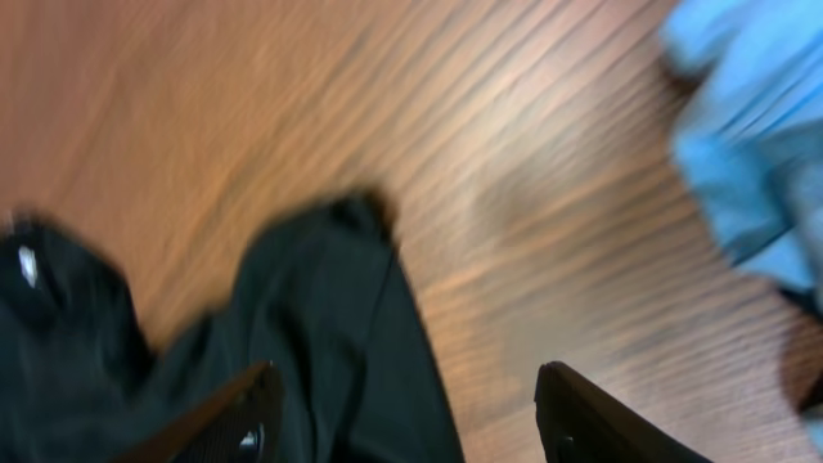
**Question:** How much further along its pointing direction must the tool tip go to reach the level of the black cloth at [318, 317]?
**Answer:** About 13.3 cm.

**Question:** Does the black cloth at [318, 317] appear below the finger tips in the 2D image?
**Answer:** No.

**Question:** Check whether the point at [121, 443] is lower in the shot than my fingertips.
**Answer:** Yes.

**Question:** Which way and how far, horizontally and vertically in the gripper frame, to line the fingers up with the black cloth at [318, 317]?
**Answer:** Move 5.4 cm left and 8.0 cm down.

